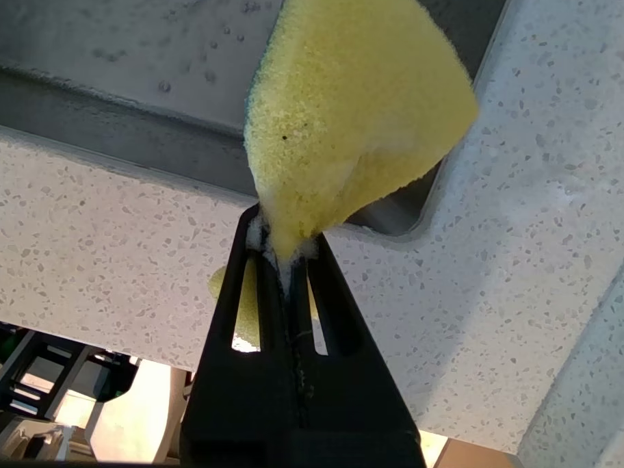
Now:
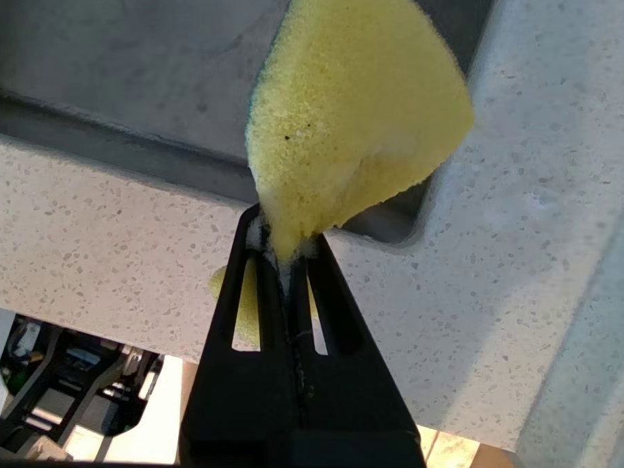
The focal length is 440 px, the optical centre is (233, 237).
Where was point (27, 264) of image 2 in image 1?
out of view
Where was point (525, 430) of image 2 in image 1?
[528, 433]
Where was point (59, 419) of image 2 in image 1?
[49, 386]
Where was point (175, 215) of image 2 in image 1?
[146, 206]
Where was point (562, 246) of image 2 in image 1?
[585, 241]
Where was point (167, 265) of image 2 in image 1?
[139, 262]
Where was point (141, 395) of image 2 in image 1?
[132, 361]
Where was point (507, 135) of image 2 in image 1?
[533, 113]
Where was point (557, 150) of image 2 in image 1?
[590, 132]
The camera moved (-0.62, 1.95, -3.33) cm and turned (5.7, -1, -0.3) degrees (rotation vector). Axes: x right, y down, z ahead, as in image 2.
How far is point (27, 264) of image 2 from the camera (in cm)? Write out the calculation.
Match in image 1: out of view, so can't triangulate
Depth ≈ 27.1 cm
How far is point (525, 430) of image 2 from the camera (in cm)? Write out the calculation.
Match in image 1: (528, 433)
Lens distortion: small
Corrected for the turn = (528, 433) rotated by (-5.7, 1, 0.3) degrees = (554, 493)
Disparity in y = 493 − 430 = 63 px
Pixels from centre = 493 − 237 = 256 px
Depth = (focal length × move down − pixels from centre × move ahead) / disparity = (440 × 1.95 − 256 × (-3.33)) / 63 = (858 − (-852.48)) / 63 = 1710.48 / 63 = 27.2 cm
